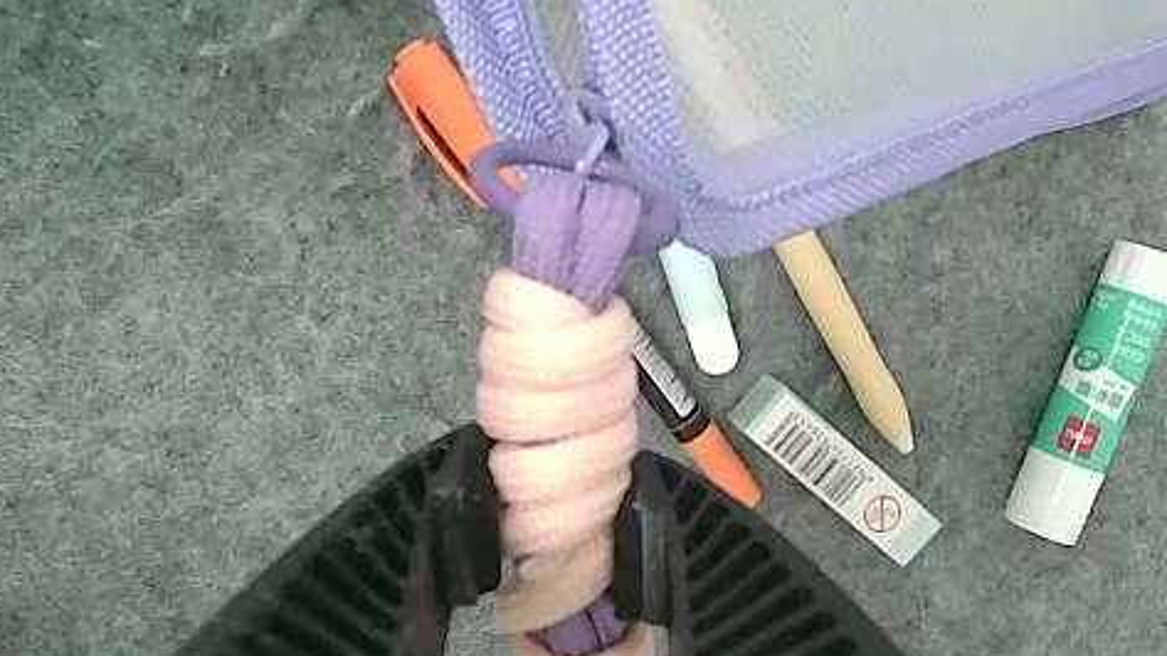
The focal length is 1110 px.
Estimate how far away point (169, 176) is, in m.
0.251
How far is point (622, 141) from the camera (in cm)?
13.0
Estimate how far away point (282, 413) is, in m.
0.264
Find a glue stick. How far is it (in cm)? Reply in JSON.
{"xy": [1094, 353], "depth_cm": 29.5}
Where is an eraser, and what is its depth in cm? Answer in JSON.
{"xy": [820, 464], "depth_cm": 27.9}
